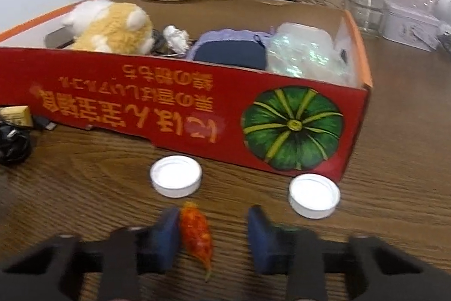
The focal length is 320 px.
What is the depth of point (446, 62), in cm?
43.0
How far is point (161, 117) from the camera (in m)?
0.207
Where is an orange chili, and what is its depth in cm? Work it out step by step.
Location: (197, 232)
Opposite edges: (191, 201), (200, 263)
Apparent size = √((200 − 191)² + (263 − 201)²) = 63 px
True size ≈ 3.2 cm
Distance from the camera = focal length × true size / apparent size = 320 × 3.2 / 63 = 16.3 cm
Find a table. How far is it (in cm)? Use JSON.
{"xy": [428, 194], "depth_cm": 18.7}
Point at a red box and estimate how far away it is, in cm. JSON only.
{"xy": [171, 104], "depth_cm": 19.8}
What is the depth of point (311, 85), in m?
0.161
